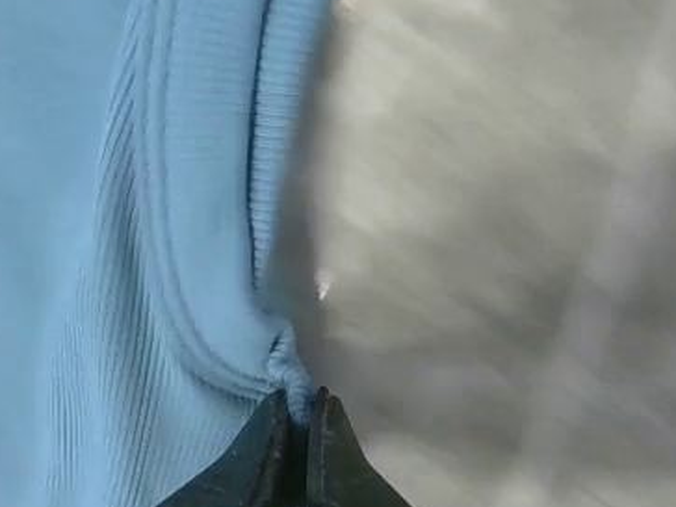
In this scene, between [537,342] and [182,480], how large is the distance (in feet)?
0.28

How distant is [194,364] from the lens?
0.500ft

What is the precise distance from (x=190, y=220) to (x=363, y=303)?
0.123 ft

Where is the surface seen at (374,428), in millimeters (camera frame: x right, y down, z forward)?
(8, 37, 152)

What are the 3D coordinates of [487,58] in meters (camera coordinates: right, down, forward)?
(0.025, -0.032, 0.126)

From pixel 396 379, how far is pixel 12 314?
0.288 feet

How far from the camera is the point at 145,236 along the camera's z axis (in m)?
0.15

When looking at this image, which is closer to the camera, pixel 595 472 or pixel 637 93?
pixel 637 93

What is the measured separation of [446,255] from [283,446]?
0.160ft

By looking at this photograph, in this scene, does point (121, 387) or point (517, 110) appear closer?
point (517, 110)

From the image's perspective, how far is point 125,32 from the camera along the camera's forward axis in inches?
5.32

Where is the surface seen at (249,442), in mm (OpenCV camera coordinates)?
(-14, 30, 111)

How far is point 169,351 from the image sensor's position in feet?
0.50

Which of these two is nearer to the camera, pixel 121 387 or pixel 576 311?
pixel 576 311

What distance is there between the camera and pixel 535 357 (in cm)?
14.0

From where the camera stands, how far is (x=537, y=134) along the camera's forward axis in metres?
0.13

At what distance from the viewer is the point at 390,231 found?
0.14 m

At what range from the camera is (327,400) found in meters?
0.14

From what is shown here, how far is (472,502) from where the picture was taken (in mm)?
152

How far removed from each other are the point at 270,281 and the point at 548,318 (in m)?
0.05

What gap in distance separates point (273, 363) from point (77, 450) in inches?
2.27
